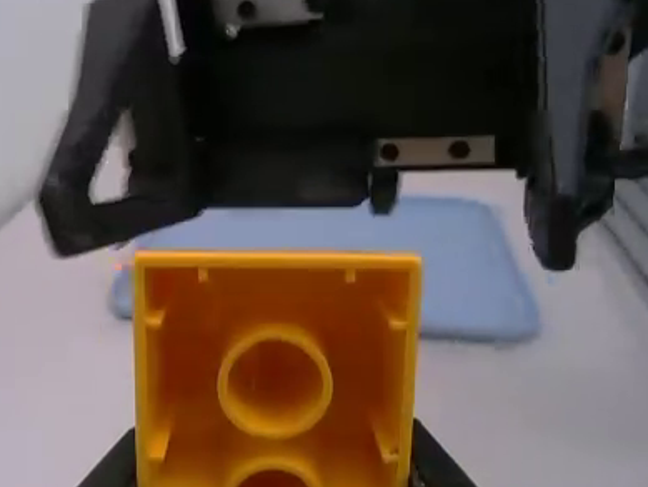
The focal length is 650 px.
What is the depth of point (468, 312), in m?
0.577
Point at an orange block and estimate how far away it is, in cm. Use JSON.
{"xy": [275, 357], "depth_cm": 8.4}
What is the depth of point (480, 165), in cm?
18.0
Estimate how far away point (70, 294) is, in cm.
62.0
